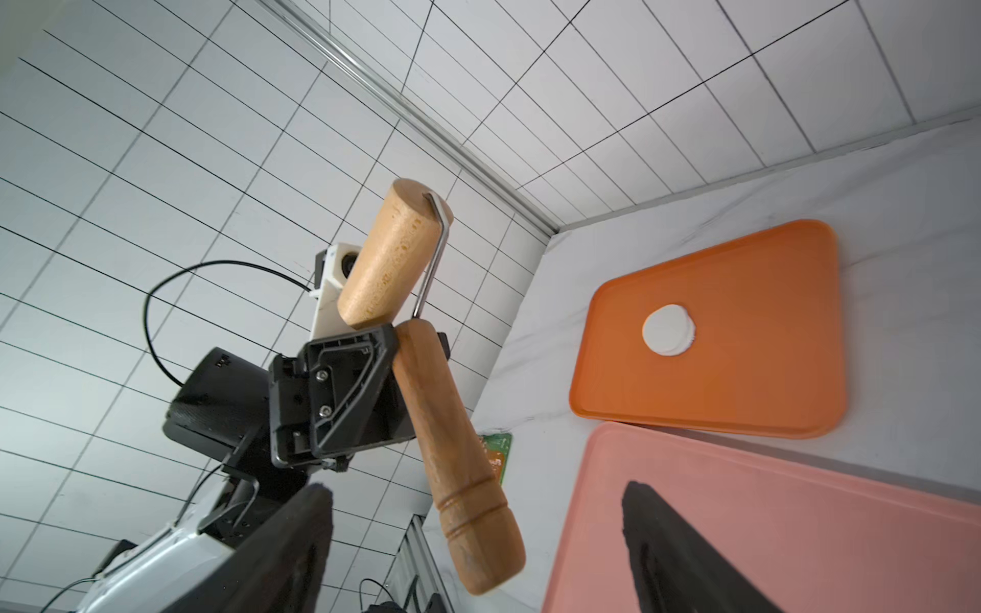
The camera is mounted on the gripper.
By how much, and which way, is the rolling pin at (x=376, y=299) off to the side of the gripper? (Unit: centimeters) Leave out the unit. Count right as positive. -5.5
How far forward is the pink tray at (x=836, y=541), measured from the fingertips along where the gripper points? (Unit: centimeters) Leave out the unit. 9.5
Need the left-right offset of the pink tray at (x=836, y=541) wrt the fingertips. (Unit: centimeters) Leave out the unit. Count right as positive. +26.6
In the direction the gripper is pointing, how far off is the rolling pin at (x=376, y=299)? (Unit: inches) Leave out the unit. 3.9
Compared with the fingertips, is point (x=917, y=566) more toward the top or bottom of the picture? bottom
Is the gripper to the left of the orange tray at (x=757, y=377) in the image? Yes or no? yes
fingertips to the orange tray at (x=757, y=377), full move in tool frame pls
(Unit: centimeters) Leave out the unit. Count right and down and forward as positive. [+28.4, +12.8, +22.2]
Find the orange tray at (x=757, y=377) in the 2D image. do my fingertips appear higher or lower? lower
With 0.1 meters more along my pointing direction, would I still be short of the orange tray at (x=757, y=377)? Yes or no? yes
